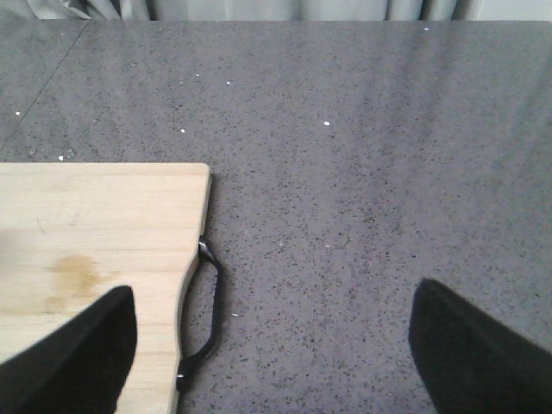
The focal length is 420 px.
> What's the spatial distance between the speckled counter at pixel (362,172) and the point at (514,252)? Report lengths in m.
0.142
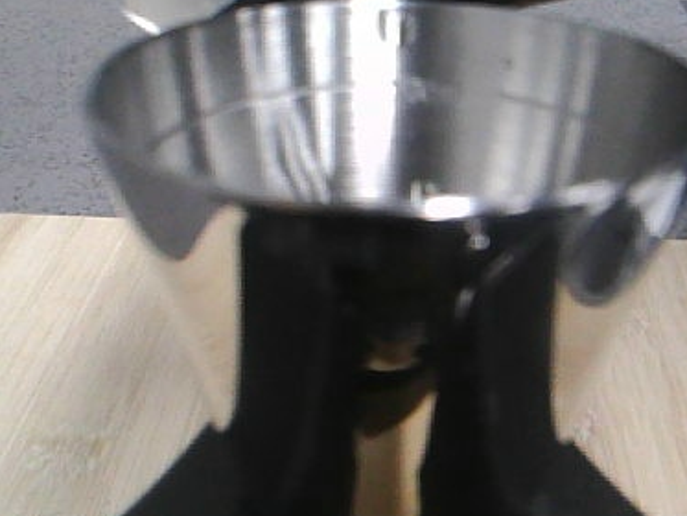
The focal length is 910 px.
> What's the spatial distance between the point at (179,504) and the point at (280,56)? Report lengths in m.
0.053
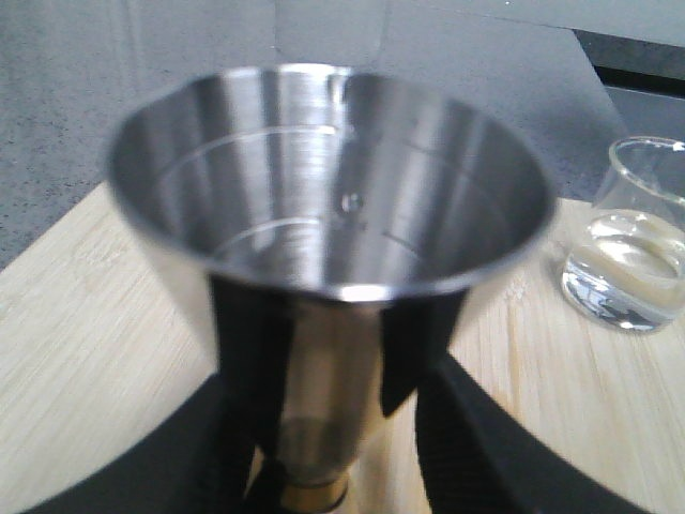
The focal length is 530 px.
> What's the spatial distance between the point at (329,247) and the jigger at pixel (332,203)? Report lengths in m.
0.009
